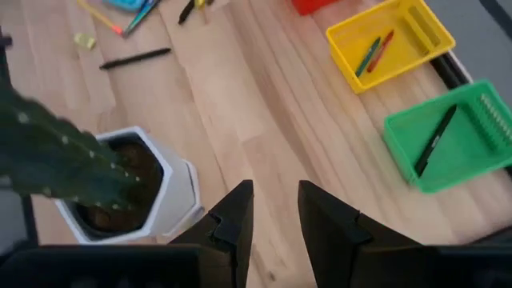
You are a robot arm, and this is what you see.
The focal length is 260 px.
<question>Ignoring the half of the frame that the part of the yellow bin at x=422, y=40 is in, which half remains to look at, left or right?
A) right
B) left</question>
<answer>B</answer>
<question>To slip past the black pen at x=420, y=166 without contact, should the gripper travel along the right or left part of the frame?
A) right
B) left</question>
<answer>B</answer>
